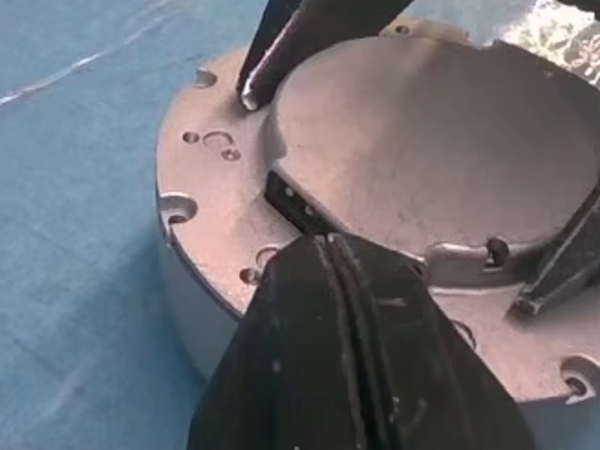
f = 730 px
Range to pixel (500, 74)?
Looks like 141 mm.
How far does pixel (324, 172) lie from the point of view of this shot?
Somewhere near 119 mm.
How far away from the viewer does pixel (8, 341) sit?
Maybe 136 mm.
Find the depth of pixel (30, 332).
Approximately 138 mm.
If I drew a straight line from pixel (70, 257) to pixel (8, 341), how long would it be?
Roughly 24 mm in a straight line.
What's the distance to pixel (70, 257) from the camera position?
The camera is 153 mm from pixel (70, 257).
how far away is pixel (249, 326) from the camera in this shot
Somewhere near 78 mm.
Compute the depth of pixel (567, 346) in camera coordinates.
I'd estimate 105 mm.
